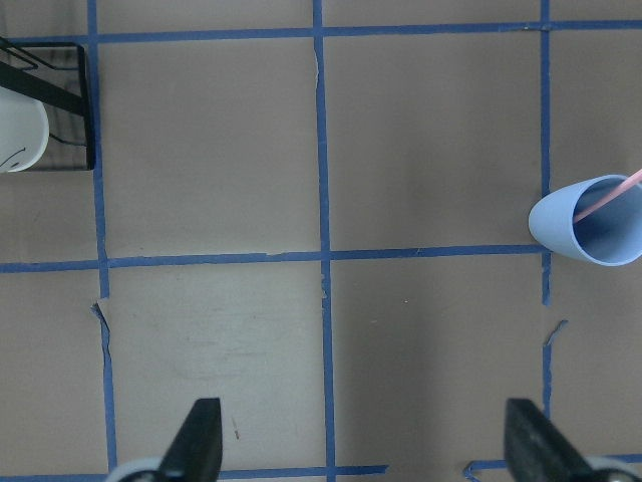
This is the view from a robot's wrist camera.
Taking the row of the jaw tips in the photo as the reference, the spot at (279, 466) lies below it.
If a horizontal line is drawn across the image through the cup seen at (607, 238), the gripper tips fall below it.
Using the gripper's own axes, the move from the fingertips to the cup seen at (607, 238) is 262 mm right, 28 mm up and 300 mm forward.
